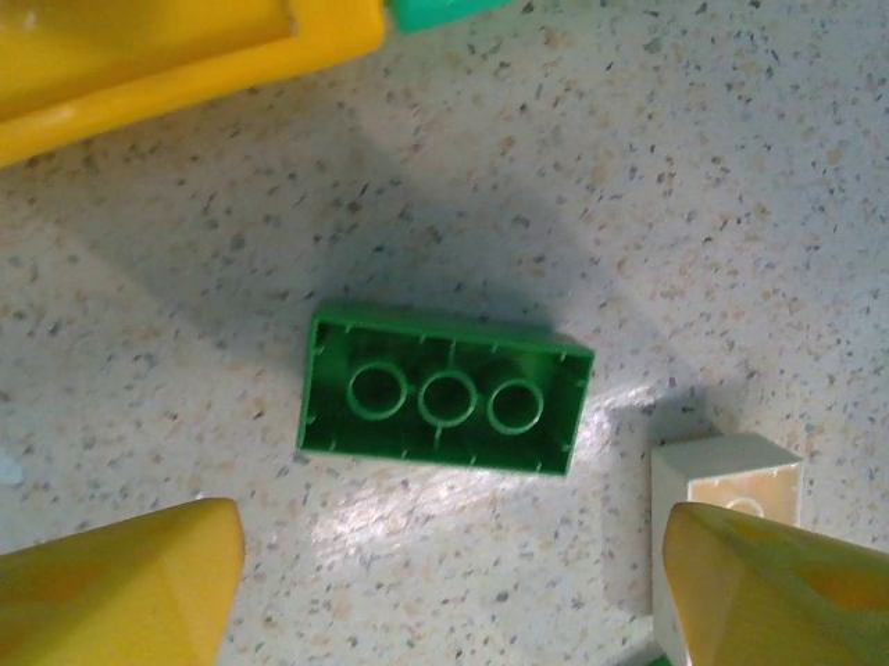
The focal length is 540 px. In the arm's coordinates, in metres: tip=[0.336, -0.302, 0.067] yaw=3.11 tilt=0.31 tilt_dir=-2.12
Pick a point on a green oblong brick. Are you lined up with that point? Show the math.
Green oblong brick: at (445, 401)
Going straight down, the gripper lands at: (430, 454)
Offset right in the image ≈ 0.004 m
Offset up in the image ≈ 0.010 m
Image right, in the arm's axes = (cos(yaw), sin(yaw)) = (cos(3.11), sin(3.11)) = (-1.000, 0.032)
Image up, in the arm's axes = (-sin(yaw), cos(yaw)) = (-0.032, -1.000)
Move = offset right × image right + offset up × image up = 0.004 × (-1.000, 0.032) + 0.010 × (-0.032, -1.000) = (-0.004, -0.010) m
Goal = tip + move = (0.336, -0.302) + (-0.004, -0.010) = (0.332, -0.312) m
Distance to move = √((-0.004)² + (-0.010)²) = 0.011 m
Lined up (within 0.02 m)? 0.011 < 0.02, so yes
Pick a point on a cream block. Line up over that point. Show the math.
Cream block: at (725, 480)
Going straight down, the gripper lands at: (430, 454)
Offset right in the image ≈ 0.073 m
Offset up in the image ≈ -0.012 m
Image right, in the arm's axes = (cos(yaw), sin(yaw)) = (cos(3.11), sin(3.11)) = (-1.000, 0.032)
Image up, in the arm's axes = (-sin(yaw), cos(yaw)) = (-0.032, -1.000)
Move = offset right × image right + offset up × image up = 0.073 × (-1.000, 0.032) + (-0.012) × (-0.032, -1.000) = (-0.073, 0.014) m
Goal = tip + move = (0.336, -0.302) + (-0.073, 0.014) = (0.263, -0.288) m
Distance to move = √((-0.073)² + 0.014²) = 0.074 m
Lined up before the move (within 0.02 m)? 0.074 ≥ 0.02, so no
